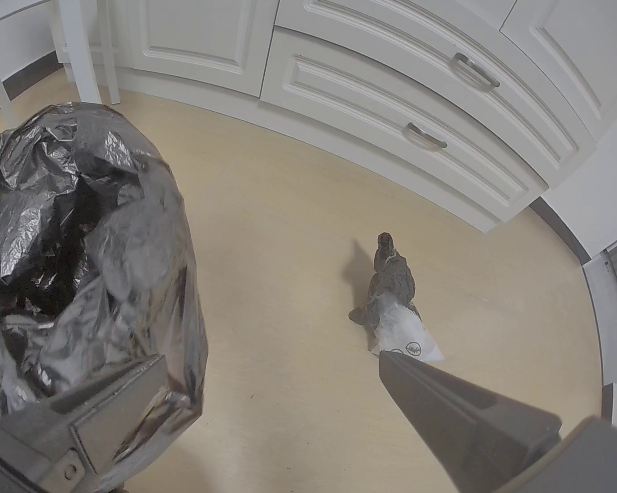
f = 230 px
nearer of the point at [393, 325] and the point at [363, 147]: the point at [393, 325]
far object the point at [219, 272] vs the point at [176, 74]: the point at [176, 74]
less depth (the point at [390, 408] vs the point at [316, 196]): the point at [390, 408]
the point at [278, 41] camera depth: 0.381 metres
